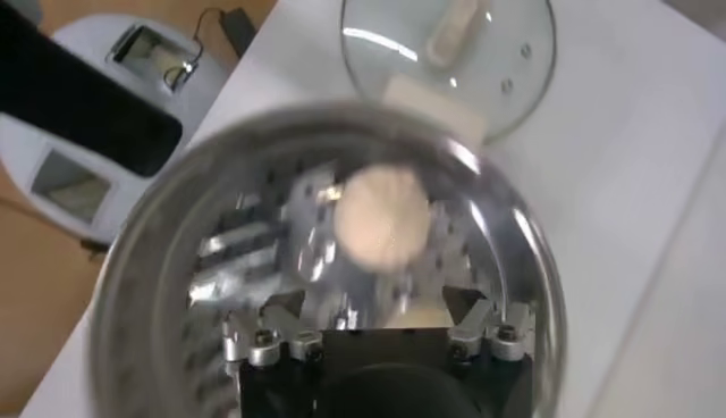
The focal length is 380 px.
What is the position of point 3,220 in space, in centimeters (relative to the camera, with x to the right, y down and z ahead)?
(-109.6, 1.5, 112.3)

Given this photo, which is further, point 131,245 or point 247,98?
point 247,98

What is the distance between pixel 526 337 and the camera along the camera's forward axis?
15.9cm

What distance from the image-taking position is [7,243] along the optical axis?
1.120 metres

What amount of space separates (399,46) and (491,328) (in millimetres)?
409

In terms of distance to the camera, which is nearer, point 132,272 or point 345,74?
point 132,272

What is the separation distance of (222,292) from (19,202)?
124.8cm

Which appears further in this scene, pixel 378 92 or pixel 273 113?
pixel 378 92

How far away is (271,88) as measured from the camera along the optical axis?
458 millimetres

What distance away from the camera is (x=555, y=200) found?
1.589 feet

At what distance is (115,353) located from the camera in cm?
22.9

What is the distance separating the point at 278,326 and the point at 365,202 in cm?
14.1

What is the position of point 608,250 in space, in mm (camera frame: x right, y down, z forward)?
(319, 45, 486)

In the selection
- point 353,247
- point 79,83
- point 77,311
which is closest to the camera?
point 353,247

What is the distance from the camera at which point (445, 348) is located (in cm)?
15.6

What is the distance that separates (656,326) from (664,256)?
9.3 cm

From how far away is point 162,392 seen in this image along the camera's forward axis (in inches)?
10.90

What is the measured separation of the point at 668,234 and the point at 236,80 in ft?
1.952

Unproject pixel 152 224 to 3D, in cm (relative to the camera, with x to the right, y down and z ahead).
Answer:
(-13.9, 0.6, 24.2)

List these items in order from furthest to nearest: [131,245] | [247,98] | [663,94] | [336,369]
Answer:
1. [663,94]
2. [247,98]
3. [131,245]
4. [336,369]

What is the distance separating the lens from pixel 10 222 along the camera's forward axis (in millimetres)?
1125

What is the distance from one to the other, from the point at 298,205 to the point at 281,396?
0.634ft

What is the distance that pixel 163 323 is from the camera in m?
0.285
